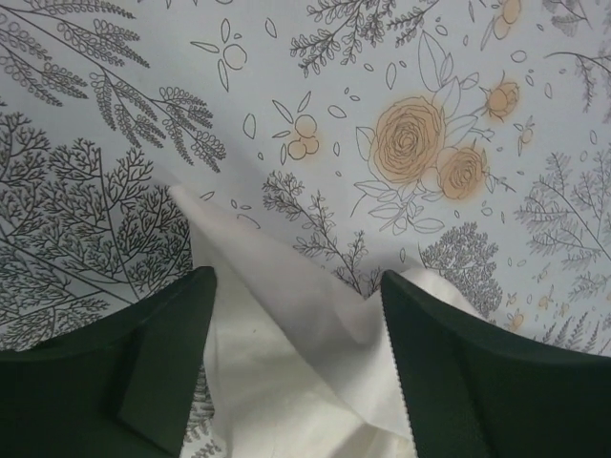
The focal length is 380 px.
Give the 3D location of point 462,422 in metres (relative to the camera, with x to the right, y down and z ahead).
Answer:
(0.034, 0.039, 0.077)

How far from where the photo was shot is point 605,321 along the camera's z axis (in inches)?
12.59

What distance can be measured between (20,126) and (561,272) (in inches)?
12.44

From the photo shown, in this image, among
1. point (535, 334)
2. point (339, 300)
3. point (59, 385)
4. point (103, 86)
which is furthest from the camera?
point (535, 334)

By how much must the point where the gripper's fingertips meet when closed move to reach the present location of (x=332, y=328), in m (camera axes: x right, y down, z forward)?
(0.017, 0.024, 0.015)

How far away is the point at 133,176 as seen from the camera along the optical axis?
131 mm

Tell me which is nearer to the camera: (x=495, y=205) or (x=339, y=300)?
(x=339, y=300)

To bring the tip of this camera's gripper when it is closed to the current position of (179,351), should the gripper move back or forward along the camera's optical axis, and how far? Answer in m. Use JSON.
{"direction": "back", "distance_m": 0.037}

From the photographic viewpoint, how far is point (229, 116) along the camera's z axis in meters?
0.136

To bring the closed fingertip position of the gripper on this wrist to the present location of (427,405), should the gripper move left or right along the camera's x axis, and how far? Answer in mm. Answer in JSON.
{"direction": "right", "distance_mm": 35}

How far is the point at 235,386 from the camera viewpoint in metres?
0.172

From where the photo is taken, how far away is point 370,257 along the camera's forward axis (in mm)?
188

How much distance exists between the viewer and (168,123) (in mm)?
129

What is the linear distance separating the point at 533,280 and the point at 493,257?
0.173 ft

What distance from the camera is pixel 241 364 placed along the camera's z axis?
0.169 metres

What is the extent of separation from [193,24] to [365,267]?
0.424 ft

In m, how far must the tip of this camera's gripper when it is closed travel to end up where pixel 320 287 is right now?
0.022

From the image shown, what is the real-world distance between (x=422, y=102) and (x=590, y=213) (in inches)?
6.62

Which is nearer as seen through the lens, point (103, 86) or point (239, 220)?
point (103, 86)

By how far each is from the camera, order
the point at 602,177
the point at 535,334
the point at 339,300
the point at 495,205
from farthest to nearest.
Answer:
1. the point at 535,334
2. the point at 602,177
3. the point at 495,205
4. the point at 339,300

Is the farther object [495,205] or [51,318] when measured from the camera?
[495,205]

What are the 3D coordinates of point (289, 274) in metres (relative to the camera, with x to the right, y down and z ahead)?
(-0.003, 0.018, 0.158)

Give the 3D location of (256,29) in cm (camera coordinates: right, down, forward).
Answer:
(-1.4, -7.0, 12.7)

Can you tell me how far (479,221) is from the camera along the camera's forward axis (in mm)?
208

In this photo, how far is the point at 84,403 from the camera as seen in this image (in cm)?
6.3

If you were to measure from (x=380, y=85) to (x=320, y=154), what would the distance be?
3.7cm

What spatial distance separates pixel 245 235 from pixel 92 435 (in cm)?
9.4
